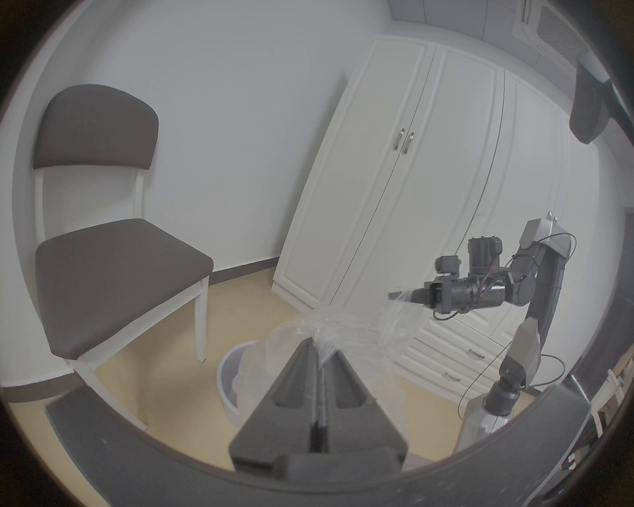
Question: Please tell me the depth of pixel x=229, y=307 as seen from the camera.
(A) 81.9 centimetres (B) 58.1 centimetres
Answer: (A) 81.9 centimetres

Question: What's farther from the viewpoint: pixel x=188, y=138 or pixel x=327, y=187?
(A) pixel x=188, y=138 (B) pixel x=327, y=187
Answer: (B) pixel x=327, y=187

Question: What's the z-distance of pixel x=243, y=106 from the camera?
(A) 55.4 centimetres (B) 33.4 centimetres (C) 92.0 centimetres
Answer: (A) 55.4 centimetres

Question: Any idea how far pixel x=229, y=307 is from pixel x=327, y=187?
(A) 201.2 centimetres (B) 80.4 centimetres (C) 318.1 centimetres (D) 127.2 centimetres
Answer: (B) 80.4 centimetres

Question: What's the range from the camera to pixel x=285, y=193?
(A) 851.0 centimetres (B) 430.1 centimetres (C) 217.4 centimetres (D) 109.9 centimetres
Answer: (D) 109.9 centimetres

